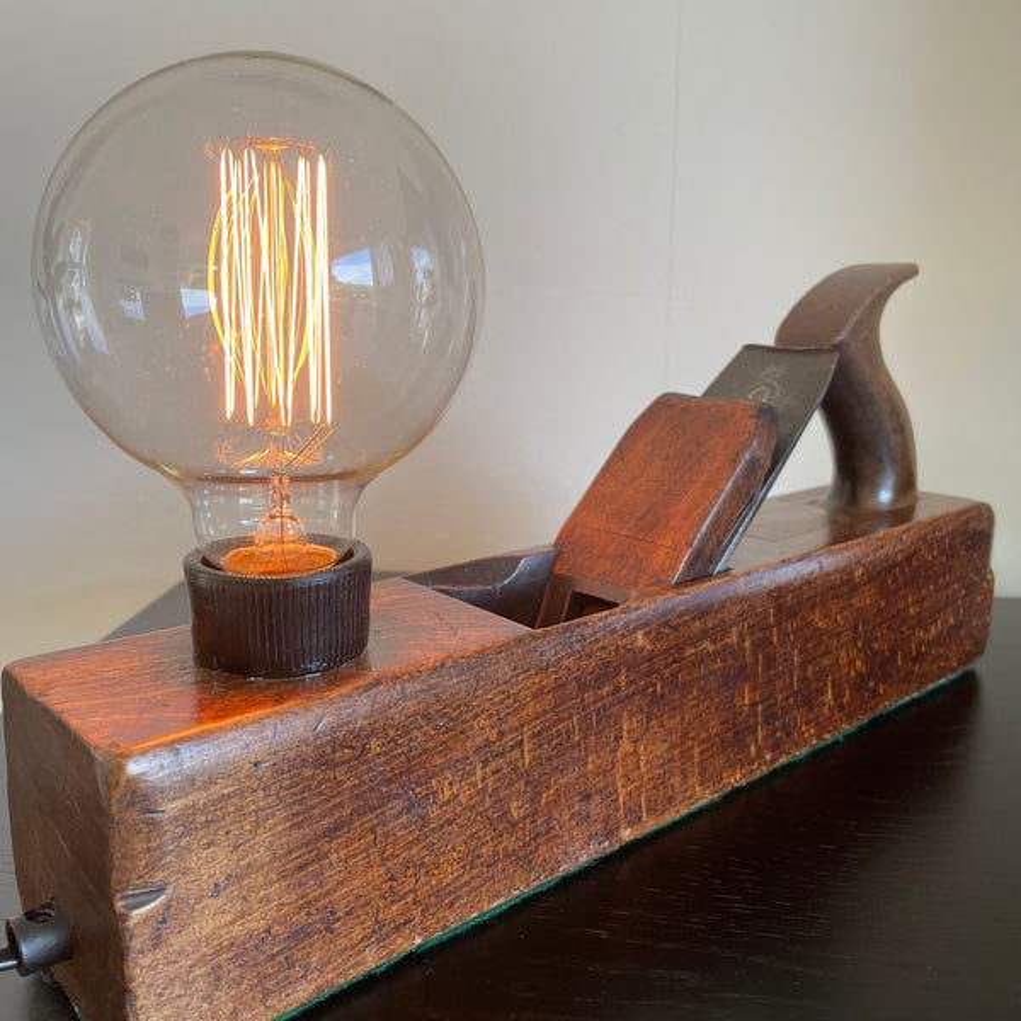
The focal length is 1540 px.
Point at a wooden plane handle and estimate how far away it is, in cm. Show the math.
Position in the image: (860, 387)
Opposite edges: (841, 269), (878, 509)
Size in pixels = sqrt((878 - 841)^2 + (509 - 269)^2) = 243 px
True size ≈ 9.3 cm
Depth = focal length * true size / size in pixels = 1540 * 9.3 / 243 = 58.9 cm
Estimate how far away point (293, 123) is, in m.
0.380
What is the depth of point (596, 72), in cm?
73.4
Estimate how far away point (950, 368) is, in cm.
73.8
